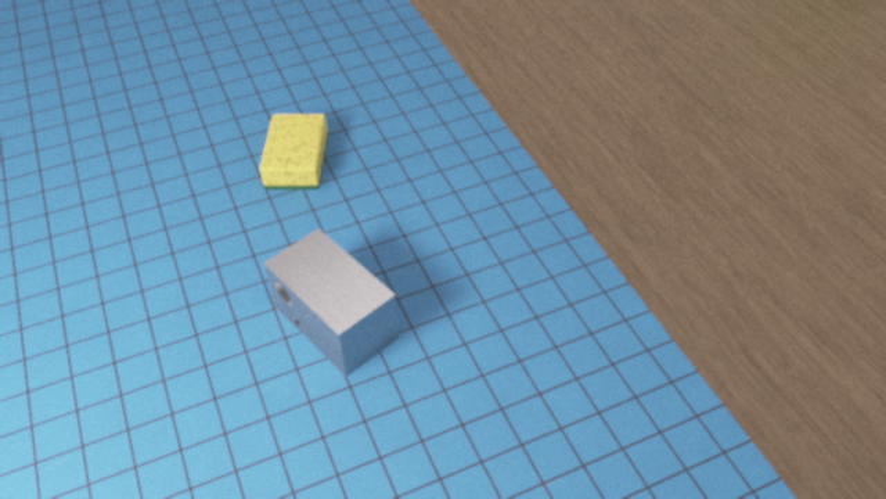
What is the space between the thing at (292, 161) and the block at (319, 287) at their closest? 12.1 centimetres.
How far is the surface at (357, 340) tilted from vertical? 0 degrees.
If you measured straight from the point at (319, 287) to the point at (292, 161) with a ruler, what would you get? 21.2 centimetres.
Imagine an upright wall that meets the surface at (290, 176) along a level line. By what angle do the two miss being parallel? 1 degree.
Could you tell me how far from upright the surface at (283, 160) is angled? 89 degrees.
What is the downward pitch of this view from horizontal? 48 degrees.
